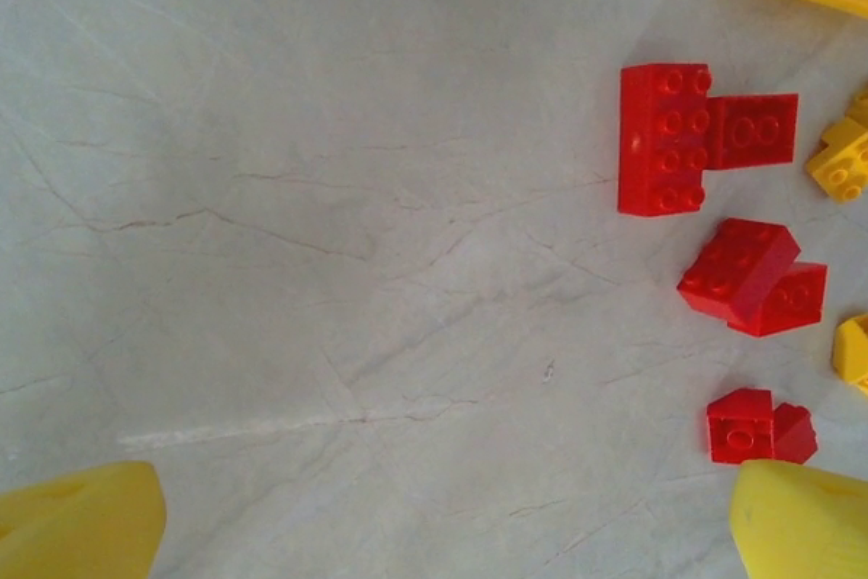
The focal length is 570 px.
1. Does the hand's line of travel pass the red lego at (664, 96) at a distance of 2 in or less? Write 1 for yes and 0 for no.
0
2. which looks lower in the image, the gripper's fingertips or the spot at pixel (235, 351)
The gripper's fingertips are lower in the image.
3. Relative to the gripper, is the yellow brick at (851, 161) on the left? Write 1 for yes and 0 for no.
0
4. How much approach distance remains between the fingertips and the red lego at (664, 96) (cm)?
The red lego at (664, 96) is 17.5 cm ahead.
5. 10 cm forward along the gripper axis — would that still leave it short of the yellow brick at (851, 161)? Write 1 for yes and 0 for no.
1
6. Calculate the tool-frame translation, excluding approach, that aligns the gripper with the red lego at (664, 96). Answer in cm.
Move 9.2 cm right and 3.6 cm up.
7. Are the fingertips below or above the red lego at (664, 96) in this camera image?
The fingertips appear below the red lego at (664, 96) in the camera image.
